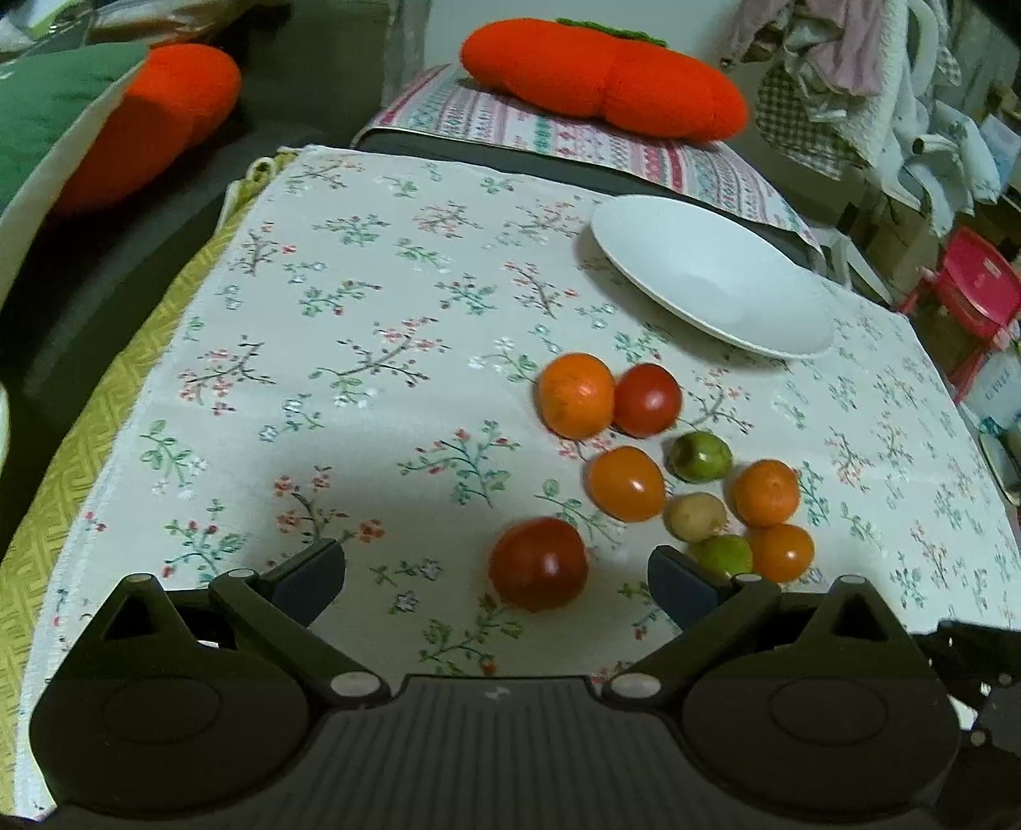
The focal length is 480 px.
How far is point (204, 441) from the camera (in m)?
0.201
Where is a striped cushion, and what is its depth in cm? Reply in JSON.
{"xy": [575, 138], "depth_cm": 42.8}
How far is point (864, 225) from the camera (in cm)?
155.0
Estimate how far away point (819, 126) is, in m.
0.820
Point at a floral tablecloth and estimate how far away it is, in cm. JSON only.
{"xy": [383, 332], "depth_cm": 26.9}
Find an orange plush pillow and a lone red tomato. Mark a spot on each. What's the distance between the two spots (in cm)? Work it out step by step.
Orange plush pillow: pixel (603, 80), depth ≈ 37.9 cm
Lone red tomato: pixel (538, 564), depth ≈ 17.1 cm
Difference in the image plane ≈ 42.2 cm
Depth difference = 37.9 - 17.1 = 20.8 cm
Straight-line distance = sqrt(difference in the image plane^2 + depth difference^2) = sqrt(42.2^2 + 20.8^2) = 47.0 cm
